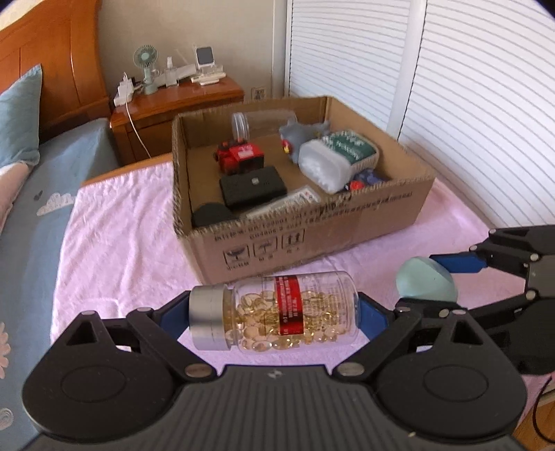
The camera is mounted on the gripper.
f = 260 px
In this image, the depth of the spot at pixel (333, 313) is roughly 12.2 cm.
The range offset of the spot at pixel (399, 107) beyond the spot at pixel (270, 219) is 38.4 cm.
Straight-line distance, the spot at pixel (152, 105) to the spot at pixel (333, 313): 87.4 cm.
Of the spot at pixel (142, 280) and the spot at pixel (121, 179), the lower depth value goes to the spot at pixel (142, 280).
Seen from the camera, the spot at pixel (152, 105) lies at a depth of 71.9 cm.
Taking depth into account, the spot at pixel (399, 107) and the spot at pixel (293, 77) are 70.8 cm apart.
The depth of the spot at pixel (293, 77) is 108.9 cm.
